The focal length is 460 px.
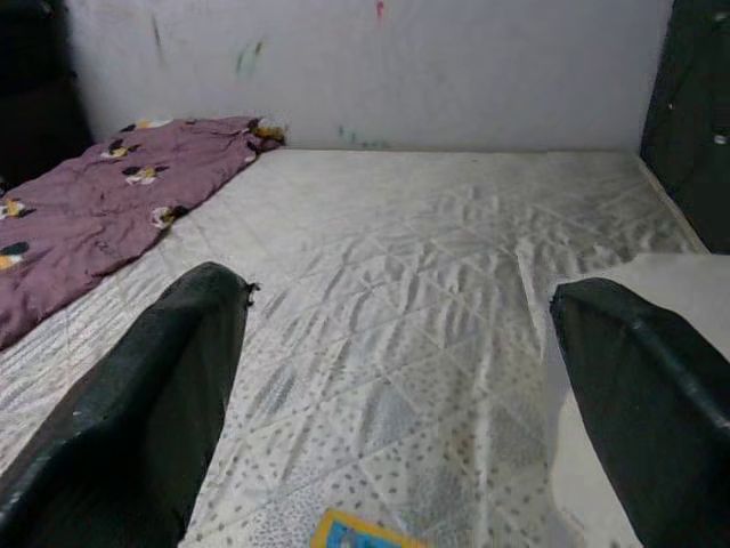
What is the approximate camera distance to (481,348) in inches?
26.66

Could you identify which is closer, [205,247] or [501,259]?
[501,259]

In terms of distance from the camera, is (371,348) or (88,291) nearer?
(371,348)

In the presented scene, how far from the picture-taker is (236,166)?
55.16 inches

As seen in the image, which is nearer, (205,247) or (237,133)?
(205,247)

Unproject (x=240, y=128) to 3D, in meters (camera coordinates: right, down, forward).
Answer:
(-0.412, -0.454, 1.521)

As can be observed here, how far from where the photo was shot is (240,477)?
1.721 feet

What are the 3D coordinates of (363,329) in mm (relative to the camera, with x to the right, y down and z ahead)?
(-5, 96, 730)

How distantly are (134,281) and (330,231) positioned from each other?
40.5 centimetres

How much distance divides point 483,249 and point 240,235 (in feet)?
1.725

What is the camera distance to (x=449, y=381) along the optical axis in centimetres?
62.7

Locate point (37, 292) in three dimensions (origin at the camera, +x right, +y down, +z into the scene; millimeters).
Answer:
(-607, 46, 857)

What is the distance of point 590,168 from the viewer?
3.913ft

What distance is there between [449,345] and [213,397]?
63.1cm

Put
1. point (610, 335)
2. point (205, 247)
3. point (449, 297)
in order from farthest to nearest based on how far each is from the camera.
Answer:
1. point (205, 247)
2. point (449, 297)
3. point (610, 335)

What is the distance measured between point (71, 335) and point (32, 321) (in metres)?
0.090

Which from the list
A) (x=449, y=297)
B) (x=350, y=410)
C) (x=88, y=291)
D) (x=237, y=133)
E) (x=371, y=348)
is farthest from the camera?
(x=237, y=133)

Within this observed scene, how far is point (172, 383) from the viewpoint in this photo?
63 millimetres

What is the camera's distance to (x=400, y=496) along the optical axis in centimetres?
49.4

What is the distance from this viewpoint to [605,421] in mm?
84

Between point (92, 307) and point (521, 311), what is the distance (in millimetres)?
751

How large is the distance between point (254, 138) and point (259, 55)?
25.1 centimetres

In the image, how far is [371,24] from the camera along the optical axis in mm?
1312
